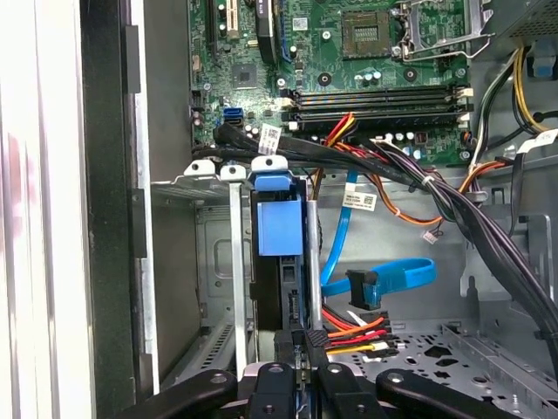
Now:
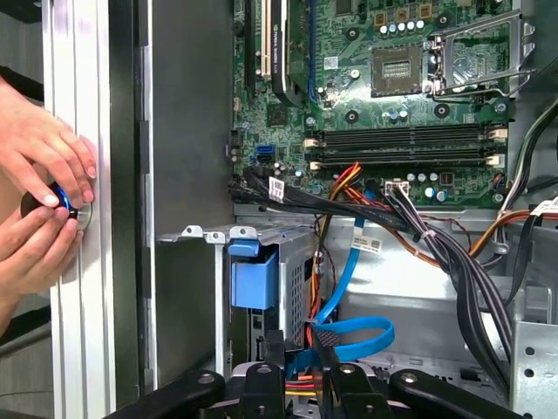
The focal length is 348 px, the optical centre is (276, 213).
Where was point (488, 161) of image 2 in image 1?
[460, 118]
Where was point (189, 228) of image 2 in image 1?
[195, 164]
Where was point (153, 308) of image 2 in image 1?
[149, 269]
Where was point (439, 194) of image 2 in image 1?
[416, 152]
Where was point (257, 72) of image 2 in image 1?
[221, 27]
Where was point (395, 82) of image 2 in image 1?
[366, 45]
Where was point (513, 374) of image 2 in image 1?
out of view
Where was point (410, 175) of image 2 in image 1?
[388, 135]
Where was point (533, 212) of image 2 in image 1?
[518, 153]
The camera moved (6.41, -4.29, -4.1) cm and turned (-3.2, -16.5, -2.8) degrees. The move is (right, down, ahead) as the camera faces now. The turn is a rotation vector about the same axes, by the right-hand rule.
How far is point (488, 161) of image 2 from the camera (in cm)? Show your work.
Match in image 1: (460, 118)
Lens distortion: small
With the camera's turn undone = (460, 118) rotated by (3.2, 16.5, 2.8) degrees = (629, 85)
Parallax in x = 629 − 488 = 141 px
Pixels from centre = 629 − 276 = 353 px
Depth = (focal length × move right − pixels from centre × move ahead) ÷ parallax = (348 × 6.41 − 353 × (-4.1)) ÷ 141 = (2230.68 − (-1447.3)) ÷ 141 = 3677.98 ÷ 141 = 26.1 cm
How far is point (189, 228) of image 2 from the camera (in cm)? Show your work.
Match in image 1: (195, 164)
Lens distortion: small
With the camera's turn undone = (195, 164) rotated by (3.2, 16.5, 2.8) degrees = (299, 144)
Parallax in x = 299 − 189 = 110 px
Pixels from centre = 299 − 276 = 23 px
Depth = (focal length × move right − pixels from centre × move ahead) ÷ parallax = (348 × 6.41 − 23 × (-4.1)) ÷ 110 = (2230.68 − (-94.3)) ÷ 110 = 2324.98 ÷ 110 = 21.1 cm
